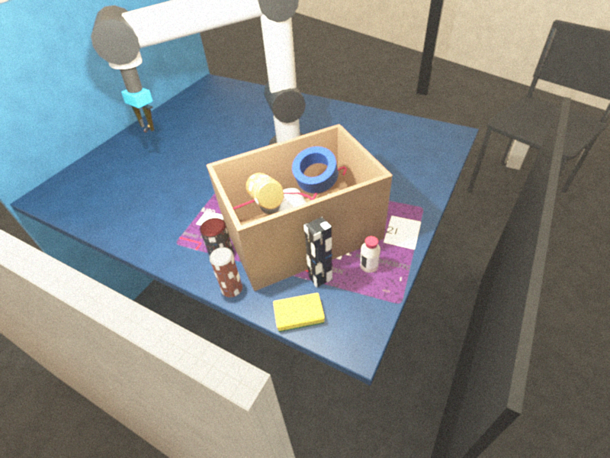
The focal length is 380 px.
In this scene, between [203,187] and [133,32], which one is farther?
[203,187]

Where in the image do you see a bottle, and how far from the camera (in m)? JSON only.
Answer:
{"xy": [370, 255], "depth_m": 0.927}

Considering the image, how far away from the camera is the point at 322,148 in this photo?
3.286 feet

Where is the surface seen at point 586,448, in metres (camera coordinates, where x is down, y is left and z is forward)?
(0.771, -0.991, 1.343)

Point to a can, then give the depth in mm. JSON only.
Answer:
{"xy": [226, 272], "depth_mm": 873}

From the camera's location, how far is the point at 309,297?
0.905m

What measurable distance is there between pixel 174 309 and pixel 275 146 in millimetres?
1174

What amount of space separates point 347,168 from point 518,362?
0.646 m

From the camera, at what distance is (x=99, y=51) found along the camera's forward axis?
0.947 metres

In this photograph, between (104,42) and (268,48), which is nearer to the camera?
(104,42)

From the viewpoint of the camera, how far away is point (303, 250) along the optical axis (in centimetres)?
93.4

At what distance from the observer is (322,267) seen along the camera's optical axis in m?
0.907

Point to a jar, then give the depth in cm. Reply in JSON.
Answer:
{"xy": [264, 191], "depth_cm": 87.3}

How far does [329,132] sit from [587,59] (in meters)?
1.615

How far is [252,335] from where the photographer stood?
1.725 m

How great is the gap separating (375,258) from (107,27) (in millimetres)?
853

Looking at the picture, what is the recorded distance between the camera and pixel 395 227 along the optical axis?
3.541 feet

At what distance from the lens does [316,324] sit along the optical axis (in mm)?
879

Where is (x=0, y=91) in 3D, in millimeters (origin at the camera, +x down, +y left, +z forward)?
(-409, 906, 1136)

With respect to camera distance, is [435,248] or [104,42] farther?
[435,248]
